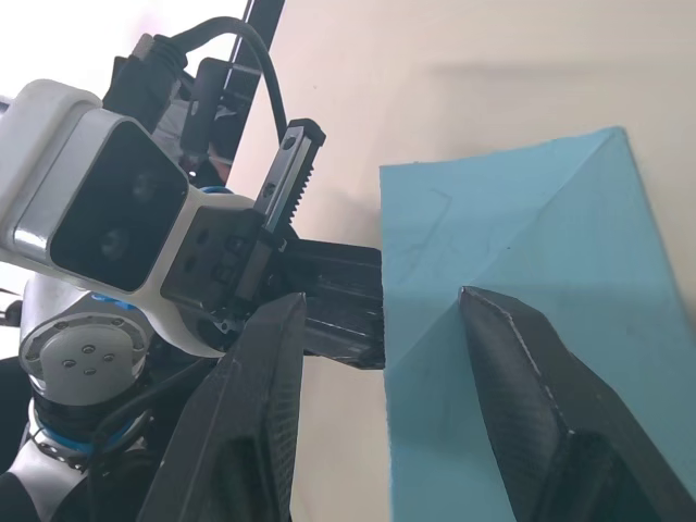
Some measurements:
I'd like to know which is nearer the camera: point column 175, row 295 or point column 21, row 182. point column 21, row 182
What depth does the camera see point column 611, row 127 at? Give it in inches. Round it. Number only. 5
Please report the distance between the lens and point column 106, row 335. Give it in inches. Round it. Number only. 8
